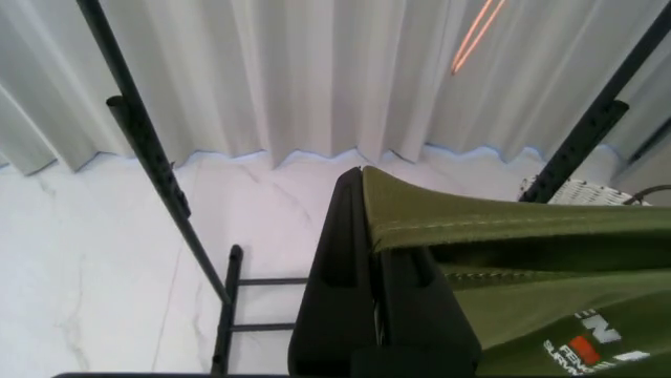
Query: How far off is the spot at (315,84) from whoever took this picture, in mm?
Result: around 1186 millimeters
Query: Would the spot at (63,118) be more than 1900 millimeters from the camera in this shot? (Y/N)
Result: N
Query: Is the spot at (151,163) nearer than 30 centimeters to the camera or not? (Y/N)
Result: N
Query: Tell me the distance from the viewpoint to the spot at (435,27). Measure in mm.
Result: around 1049 millimeters
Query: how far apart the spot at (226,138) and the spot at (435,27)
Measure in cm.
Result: around 83.0 centimeters
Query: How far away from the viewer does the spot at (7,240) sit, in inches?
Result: around 43.8 inches
